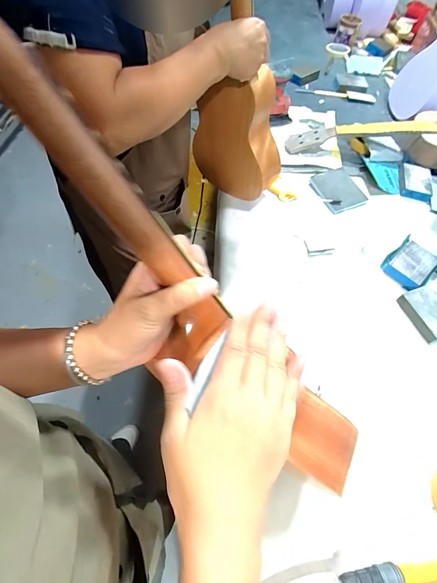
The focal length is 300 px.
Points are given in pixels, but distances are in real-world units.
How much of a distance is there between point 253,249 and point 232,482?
49.8cm

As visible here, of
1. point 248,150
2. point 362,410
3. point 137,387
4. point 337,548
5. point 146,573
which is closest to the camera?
point 146,573

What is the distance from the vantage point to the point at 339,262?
626 millimetres

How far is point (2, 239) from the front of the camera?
155.0 centimetres

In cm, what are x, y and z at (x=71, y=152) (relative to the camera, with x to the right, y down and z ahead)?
(-7.7, -7.3, 15.4)

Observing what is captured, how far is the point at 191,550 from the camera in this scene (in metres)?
0.169

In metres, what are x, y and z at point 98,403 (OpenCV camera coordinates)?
(-0.476, 0.442, 1.184)

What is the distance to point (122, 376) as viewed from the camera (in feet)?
3.942

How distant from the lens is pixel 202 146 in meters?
0.649

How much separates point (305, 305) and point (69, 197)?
1.676ft

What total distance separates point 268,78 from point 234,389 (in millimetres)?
533

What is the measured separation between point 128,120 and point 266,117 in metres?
0.300

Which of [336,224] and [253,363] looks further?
[336,224]

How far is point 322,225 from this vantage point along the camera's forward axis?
0.675 m

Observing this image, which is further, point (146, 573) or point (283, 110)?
point (283, 110)

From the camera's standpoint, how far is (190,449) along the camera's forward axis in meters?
0.187

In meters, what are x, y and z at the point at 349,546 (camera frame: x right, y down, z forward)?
(0.172, 0.333, 0.396)

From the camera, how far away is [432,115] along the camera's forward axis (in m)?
0.757

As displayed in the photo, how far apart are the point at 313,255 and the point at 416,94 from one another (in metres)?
0.626

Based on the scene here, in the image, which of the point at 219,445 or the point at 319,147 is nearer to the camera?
the point at 219,445

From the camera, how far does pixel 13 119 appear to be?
1737mm

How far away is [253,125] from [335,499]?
629 mm

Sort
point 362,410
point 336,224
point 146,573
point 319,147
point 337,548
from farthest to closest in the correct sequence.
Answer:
point 319,147 > point 336,224 > point 362,410 > point 337,548 > point 146,573
